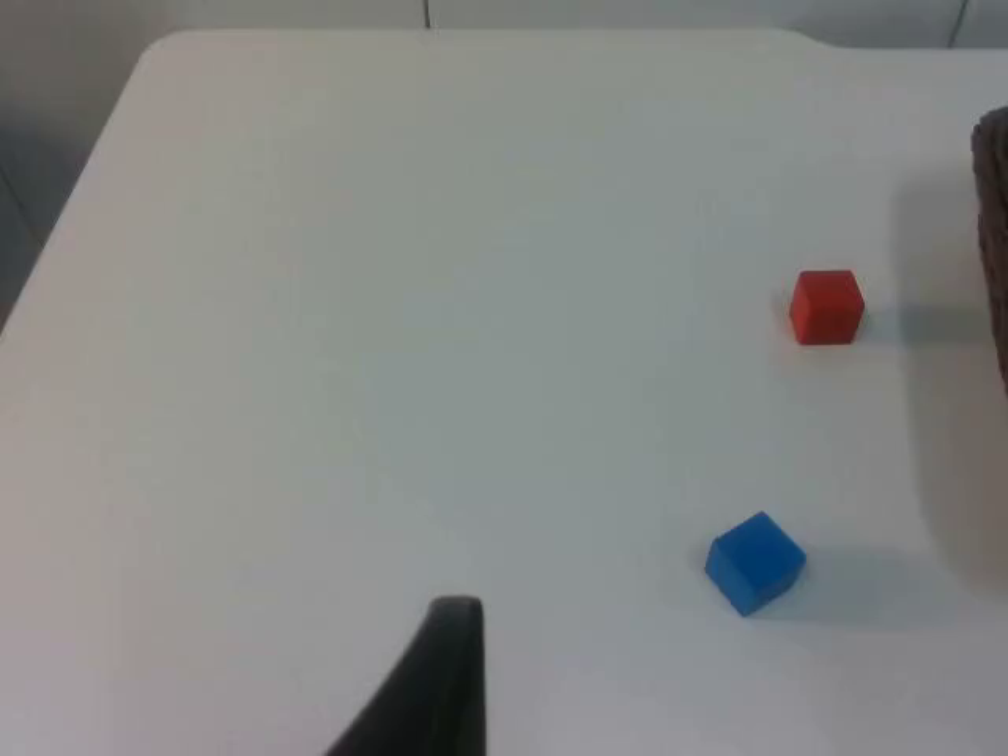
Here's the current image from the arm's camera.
[request] If y increases upward from the bottom of the image, is the y of the small blue cube at pixel (x=755, y=561) minus the y of the red cube at pixel (x=827, y=307) negative or positive?
[reply] negative
[request] Panning which way, left or right, would be a mistake if you want the red cube at pixel (x=827, y=307) centred in the shot?
[reply] left
